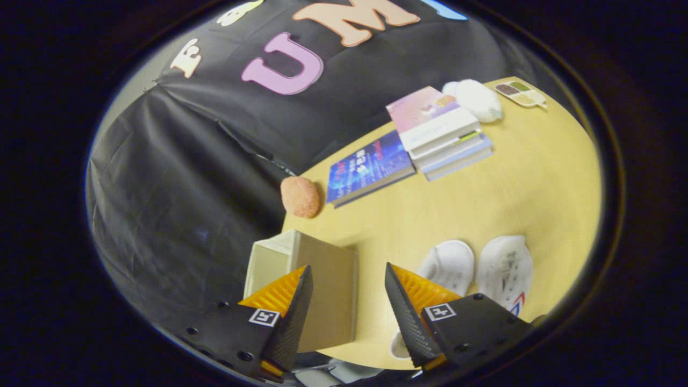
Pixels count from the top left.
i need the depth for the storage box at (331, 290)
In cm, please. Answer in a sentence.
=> The distance between the lens and the storage box at (331, 290) is 27.4 centimetres.
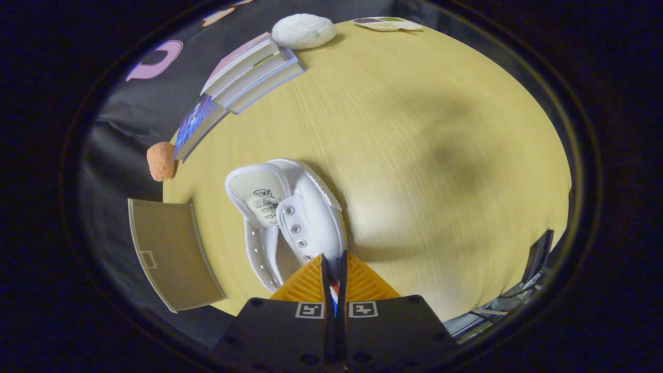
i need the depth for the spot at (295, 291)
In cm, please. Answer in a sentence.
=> The distance between the lens and the spot at (295, 291) is 8.5 centimetres.
